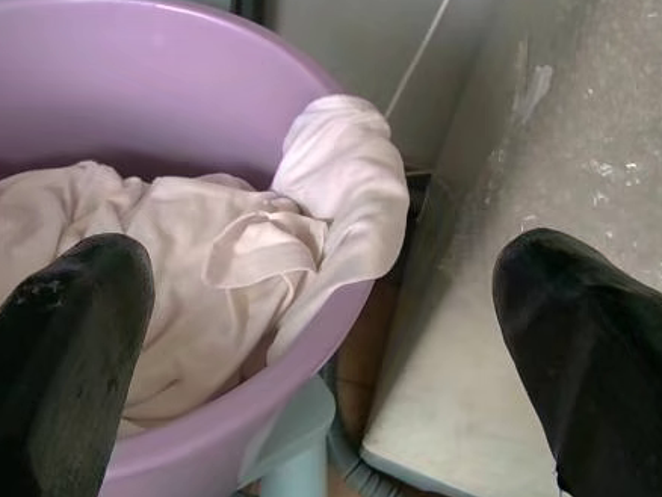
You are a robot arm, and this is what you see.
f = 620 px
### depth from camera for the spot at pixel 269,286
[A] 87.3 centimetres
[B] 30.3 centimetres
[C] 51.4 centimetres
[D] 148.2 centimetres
B

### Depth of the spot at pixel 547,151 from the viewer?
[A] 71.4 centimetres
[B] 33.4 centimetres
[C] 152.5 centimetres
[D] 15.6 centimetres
B

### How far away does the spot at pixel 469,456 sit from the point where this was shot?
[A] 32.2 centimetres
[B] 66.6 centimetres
B

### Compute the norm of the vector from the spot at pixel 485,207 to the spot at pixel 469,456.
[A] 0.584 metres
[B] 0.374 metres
B

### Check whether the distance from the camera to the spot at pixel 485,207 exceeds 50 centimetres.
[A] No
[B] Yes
A

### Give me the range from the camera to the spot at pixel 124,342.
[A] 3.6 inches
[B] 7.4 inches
A

